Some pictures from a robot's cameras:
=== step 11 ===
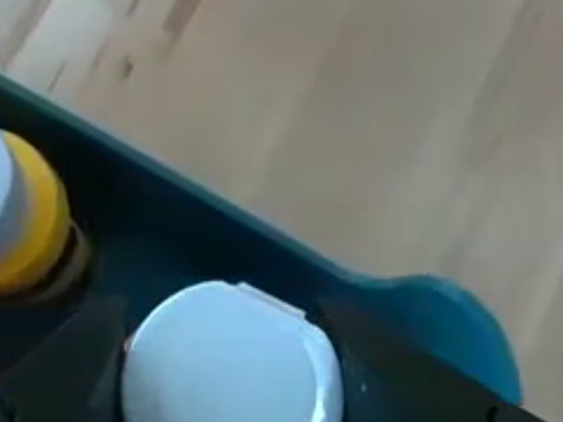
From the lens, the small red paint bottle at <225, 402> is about 86 millimetres away.
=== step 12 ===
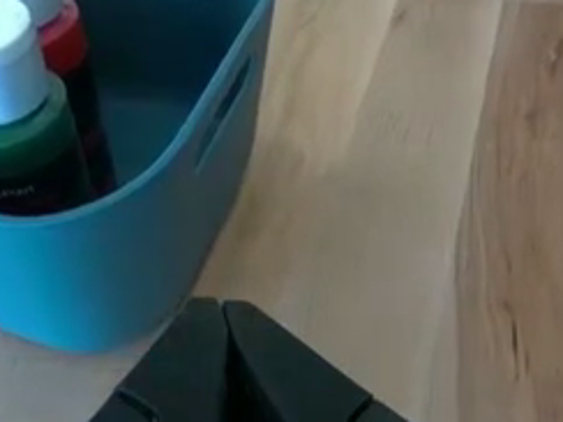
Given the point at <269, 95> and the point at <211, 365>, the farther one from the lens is the point at <269, 95>.
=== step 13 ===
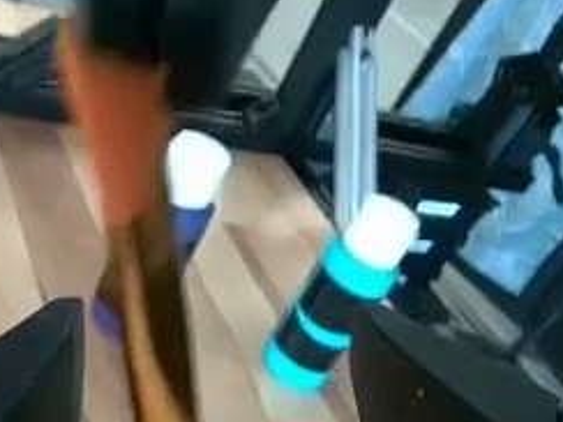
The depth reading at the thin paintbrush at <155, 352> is 71 millimetres.
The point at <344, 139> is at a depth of 529 millimetres.
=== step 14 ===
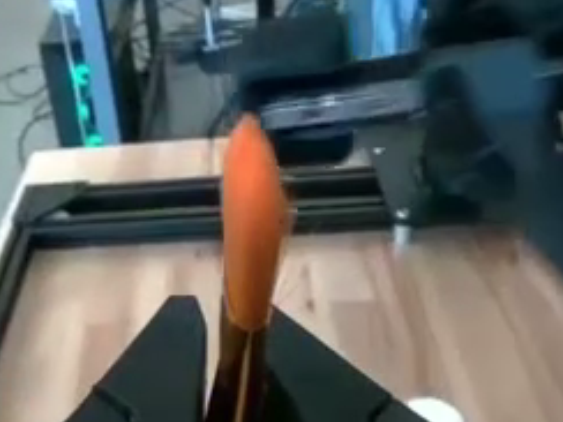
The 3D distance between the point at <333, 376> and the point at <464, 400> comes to 431 millimetres.
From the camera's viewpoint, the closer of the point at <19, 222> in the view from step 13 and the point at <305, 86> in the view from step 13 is the point at <19, 222> in the view from step 13.
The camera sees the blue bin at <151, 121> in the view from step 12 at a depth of 290 millimetres.
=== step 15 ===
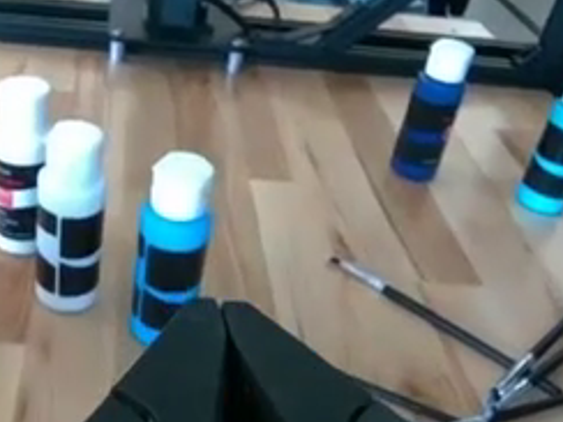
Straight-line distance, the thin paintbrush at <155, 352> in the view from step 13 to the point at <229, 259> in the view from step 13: 366 millimetres.
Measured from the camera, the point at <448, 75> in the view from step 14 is 227 millimetres away.
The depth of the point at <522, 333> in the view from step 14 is 537 millimetres.
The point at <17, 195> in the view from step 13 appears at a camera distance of 391 millimetres.
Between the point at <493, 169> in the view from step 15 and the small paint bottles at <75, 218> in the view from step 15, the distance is 368 millimetres.
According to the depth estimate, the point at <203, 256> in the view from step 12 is 245 millimetres from the camera.
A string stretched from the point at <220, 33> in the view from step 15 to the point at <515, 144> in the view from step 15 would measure 272 millimetres.
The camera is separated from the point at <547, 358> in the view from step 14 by 518 millimetres.
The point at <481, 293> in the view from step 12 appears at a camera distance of 243 millimetres.
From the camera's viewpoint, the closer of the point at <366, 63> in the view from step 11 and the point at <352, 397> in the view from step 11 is the point at <352, 397> in the view from step 11.
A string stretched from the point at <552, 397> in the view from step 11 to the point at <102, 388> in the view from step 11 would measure 177 millimetres.
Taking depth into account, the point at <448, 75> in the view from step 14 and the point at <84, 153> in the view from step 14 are 598 millimetres apart.
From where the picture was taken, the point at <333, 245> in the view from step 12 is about 256 millimetres away.
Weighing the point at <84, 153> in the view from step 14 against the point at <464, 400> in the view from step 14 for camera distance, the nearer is the point at <464, 400> in the view from step 14.
